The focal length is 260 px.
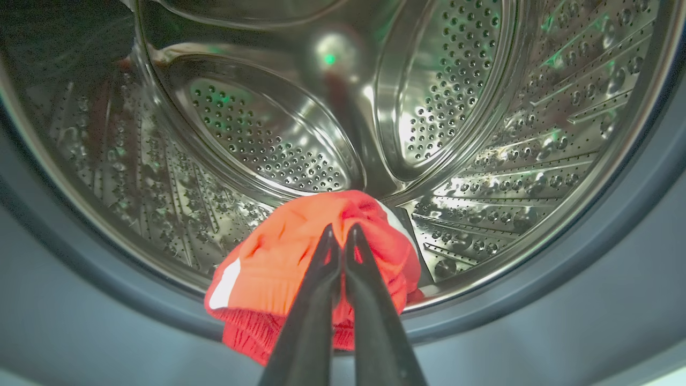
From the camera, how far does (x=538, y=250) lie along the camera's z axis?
0.459ft

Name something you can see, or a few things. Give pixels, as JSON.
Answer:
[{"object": "red garment", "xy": [268, 279]}, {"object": "drum", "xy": [257, 139]}, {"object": "gasket", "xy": [80, 300]}]

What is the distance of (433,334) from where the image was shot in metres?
0.165
